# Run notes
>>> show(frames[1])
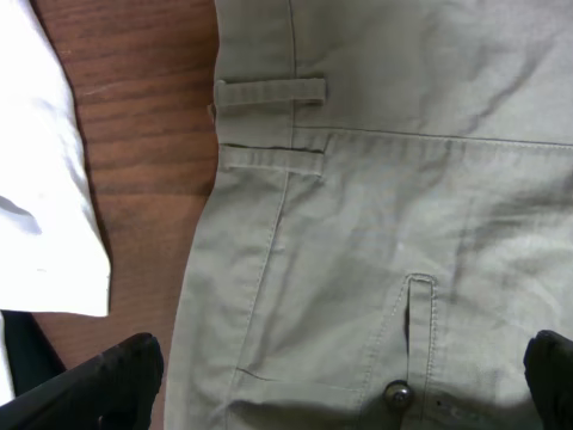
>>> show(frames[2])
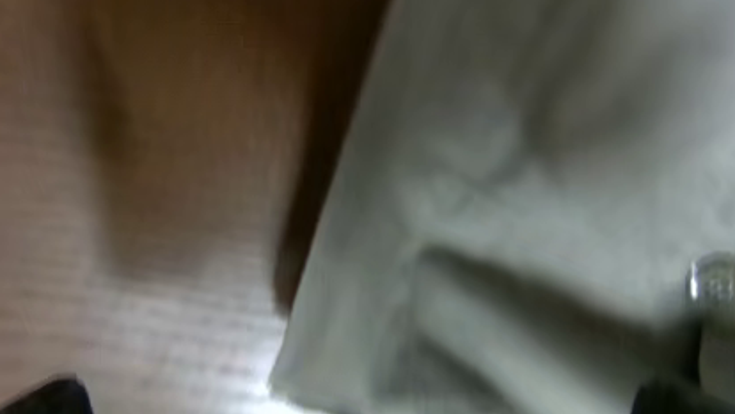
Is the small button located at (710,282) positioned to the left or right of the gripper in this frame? right
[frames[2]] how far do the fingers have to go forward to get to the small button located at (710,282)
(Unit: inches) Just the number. 2.5
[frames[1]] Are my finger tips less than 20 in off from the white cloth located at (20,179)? Yep.
